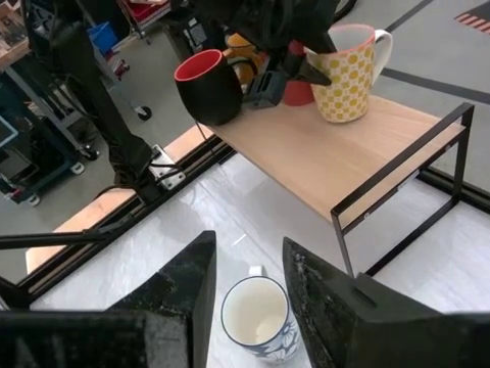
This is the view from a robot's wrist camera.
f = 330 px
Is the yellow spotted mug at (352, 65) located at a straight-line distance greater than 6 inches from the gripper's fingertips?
Yes.
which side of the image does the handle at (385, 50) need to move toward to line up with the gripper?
Left.
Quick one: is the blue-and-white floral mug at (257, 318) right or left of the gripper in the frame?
Right.
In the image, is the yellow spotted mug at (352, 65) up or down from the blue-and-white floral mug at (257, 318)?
Up.
